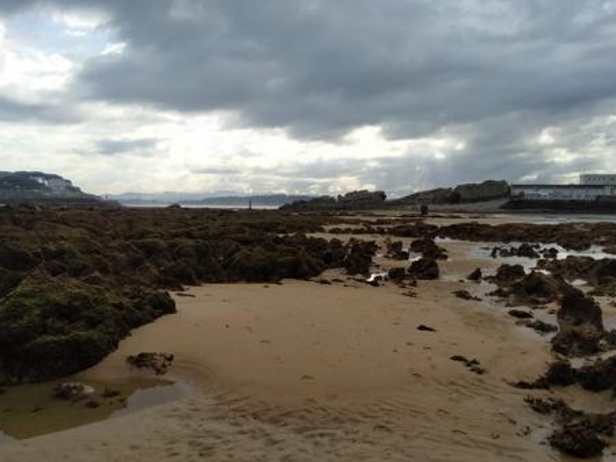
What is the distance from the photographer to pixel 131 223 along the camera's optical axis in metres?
36.0

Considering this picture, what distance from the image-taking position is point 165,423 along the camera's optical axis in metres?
6.84

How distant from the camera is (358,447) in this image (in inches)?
242

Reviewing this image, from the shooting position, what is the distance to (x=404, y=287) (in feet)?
59.6

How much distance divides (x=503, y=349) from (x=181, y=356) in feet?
19.2

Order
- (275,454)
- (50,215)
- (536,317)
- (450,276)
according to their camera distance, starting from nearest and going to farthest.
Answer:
(275,454), (536,317), (450,276), (50,215)

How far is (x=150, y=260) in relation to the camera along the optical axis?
59.4ft

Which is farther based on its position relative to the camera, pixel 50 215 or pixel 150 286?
pixel 50 215

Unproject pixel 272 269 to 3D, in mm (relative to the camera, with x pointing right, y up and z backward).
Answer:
(-1163, -1290, -18973)

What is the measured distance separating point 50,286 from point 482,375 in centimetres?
736

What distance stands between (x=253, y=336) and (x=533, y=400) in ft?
16.5

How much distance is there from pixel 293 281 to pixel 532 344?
8.88 metres

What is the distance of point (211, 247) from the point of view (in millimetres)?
20984

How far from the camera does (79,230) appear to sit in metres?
24.9

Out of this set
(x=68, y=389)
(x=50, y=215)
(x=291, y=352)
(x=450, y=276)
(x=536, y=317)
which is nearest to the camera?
(x=68, y=389)

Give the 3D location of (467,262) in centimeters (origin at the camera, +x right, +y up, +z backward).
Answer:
(726, -146, -2554)

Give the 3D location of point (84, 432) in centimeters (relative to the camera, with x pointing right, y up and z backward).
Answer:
(-251, -228, -659)

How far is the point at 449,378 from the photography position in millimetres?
8649

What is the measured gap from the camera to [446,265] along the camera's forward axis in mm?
24452

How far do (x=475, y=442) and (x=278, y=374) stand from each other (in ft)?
10.3

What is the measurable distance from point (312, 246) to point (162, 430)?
1905 centimetres

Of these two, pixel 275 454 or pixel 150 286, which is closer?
pixel 275 454

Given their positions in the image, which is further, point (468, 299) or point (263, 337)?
point (468, 299)
